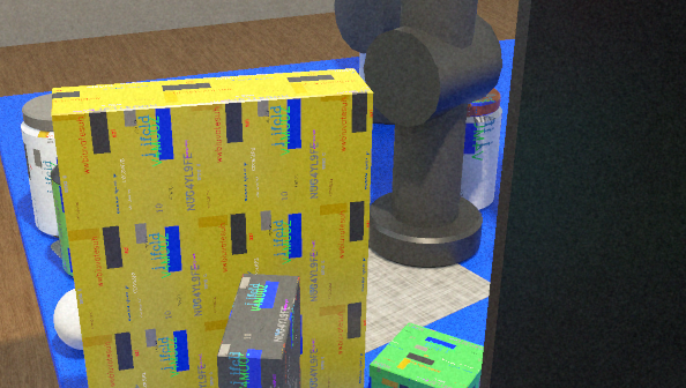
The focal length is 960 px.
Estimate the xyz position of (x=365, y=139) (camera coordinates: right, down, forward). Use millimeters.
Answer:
(15, -37, 655)

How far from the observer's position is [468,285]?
3.144 feet

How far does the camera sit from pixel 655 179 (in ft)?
1.377

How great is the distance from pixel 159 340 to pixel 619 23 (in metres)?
0.430

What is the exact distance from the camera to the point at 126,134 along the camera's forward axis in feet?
2.006

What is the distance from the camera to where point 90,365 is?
67.8cm

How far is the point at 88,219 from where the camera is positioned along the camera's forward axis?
2.067ft

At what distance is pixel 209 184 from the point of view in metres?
0.641

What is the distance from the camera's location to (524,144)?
0.363 metres

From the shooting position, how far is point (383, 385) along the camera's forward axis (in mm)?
791

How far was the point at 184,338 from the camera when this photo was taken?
27.10 inches

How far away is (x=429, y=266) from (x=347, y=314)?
0.282m

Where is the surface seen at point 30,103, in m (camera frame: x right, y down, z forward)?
(-0.324, -0.094, 1.007)

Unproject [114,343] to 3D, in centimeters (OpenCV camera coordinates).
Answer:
(-16.0, 10.5, 67.6)
